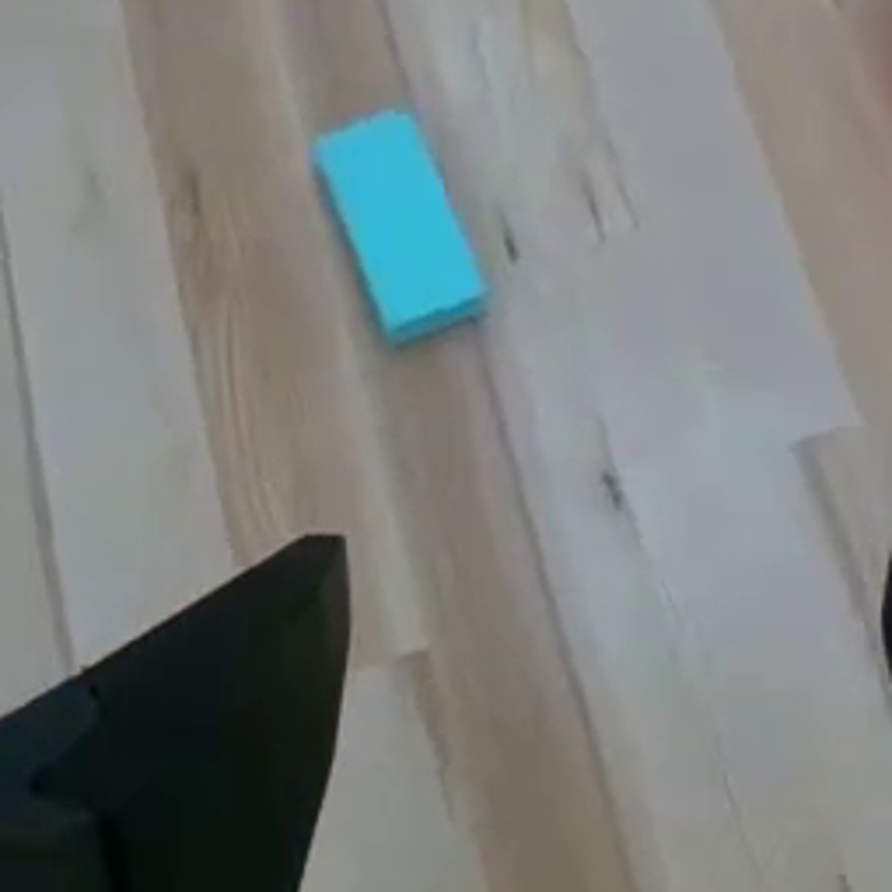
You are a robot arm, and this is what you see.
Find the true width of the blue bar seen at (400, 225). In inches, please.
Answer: Width-wise, the blue bar seen at (400, 225) comes in at 1.2in.
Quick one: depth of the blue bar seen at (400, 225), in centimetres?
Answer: Seen from the camera, the blue bar seen at (400, 225) lies at a depth of 31.1cm.
